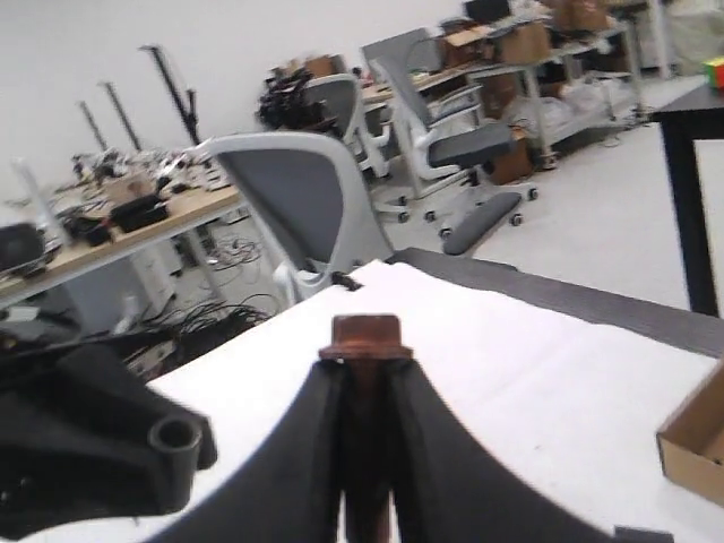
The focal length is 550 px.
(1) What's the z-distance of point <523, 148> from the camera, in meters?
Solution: From the lens, point <523, 148> is about 3.386m away.
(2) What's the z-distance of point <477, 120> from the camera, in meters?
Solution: From the lens, point <477, 120> is about 3.568m away.
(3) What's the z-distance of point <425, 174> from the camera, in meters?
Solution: From the lens, point <425, 174> is about 2.905m away.
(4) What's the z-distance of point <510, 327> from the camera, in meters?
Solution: From the lens, point <510, 327> is about 0.635m away.
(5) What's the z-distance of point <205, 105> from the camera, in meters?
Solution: From the lens, point <205, 105> is about 4.609m away.
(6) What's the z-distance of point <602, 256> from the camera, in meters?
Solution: From the lens, point <602, 256> is about 2.228m away.
